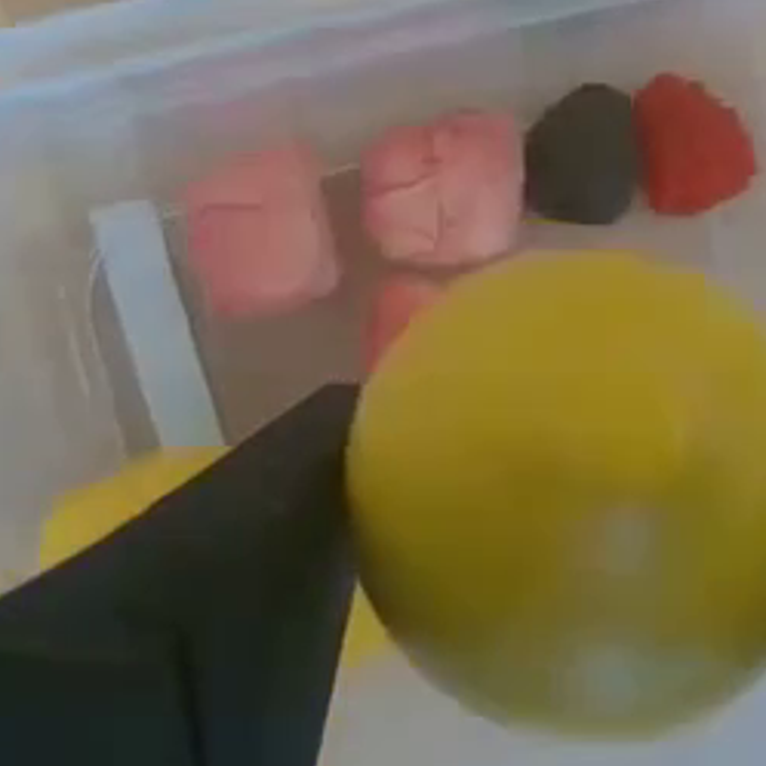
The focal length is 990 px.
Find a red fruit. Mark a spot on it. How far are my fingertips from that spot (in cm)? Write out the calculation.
Where the fingertips would meet: pixel (556, 454), depth ≈ 10.9 cm
Red fruit: pixel (693, 146), depth ≈ 19.6 cm
Forward = object depth - fingertip depth = 19.6 - 10.9 = 8.7 cm
Right of the fingertips ≈ 3.6 cm
Down from the fingertips ≈ -4.6 cm
Total distance = √(forward² + right² + down²) = √(8.7² + 3.6² + (-4.6)²) = 10.5 cm
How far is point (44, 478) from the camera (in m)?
0.19
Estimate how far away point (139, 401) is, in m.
0.19
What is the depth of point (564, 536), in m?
0.08
